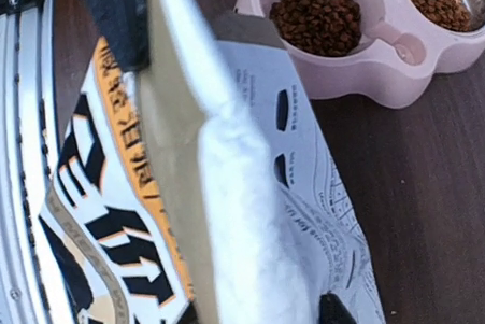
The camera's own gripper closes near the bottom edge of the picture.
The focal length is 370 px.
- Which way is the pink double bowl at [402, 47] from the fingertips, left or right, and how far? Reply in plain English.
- Roughly 0.134 m right for the pink double bowl at [402, 47].
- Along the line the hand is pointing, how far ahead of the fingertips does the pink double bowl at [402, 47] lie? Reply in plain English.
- Roughly 0.262 m.
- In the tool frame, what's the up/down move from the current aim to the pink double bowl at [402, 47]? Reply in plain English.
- That's 0.014 m up, gripper frame.
